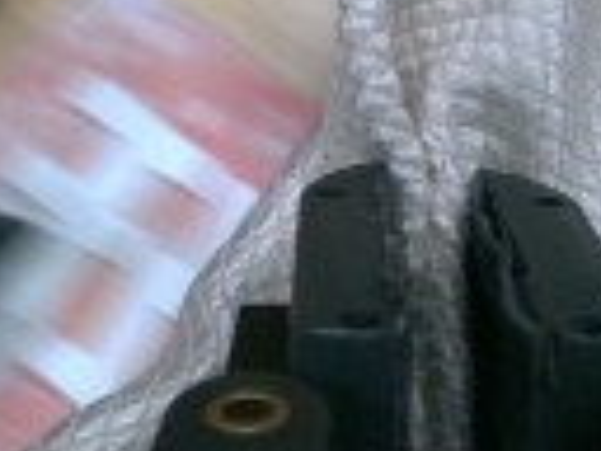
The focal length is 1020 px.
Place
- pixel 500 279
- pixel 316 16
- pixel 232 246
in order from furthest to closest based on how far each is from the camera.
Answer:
pixel 316 16 > pixel 232 246 > pixel 500 279

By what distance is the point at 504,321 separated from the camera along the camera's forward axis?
7.7 cm

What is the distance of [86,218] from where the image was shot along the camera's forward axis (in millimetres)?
125

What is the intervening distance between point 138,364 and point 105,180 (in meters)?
0.02

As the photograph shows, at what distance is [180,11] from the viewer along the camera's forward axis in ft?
0.43

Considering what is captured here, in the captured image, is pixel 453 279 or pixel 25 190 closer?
pixel 453 279

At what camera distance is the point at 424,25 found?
0.311 feet

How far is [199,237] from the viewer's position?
0.12m

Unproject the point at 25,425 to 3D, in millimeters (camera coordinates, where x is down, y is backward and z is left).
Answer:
(23, -121, 32)

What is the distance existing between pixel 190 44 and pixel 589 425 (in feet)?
0.26

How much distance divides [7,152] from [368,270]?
0.215 feet

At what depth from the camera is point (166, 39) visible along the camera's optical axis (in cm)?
13.0

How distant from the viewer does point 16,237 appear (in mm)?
115

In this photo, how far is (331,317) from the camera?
73 millimetres

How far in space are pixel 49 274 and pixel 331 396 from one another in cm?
6.3

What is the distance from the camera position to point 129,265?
123 millimetres

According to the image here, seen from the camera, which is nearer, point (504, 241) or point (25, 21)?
point (504, 241)

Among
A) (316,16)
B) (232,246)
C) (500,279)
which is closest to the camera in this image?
(500,279)

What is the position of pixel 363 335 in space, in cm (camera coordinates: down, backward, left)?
(0.8, -7.0, -0.4)

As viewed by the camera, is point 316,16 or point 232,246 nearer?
point 232,246

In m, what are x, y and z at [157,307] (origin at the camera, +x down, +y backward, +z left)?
(0.010, -0.122, 0.017)

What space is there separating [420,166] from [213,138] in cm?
4.0
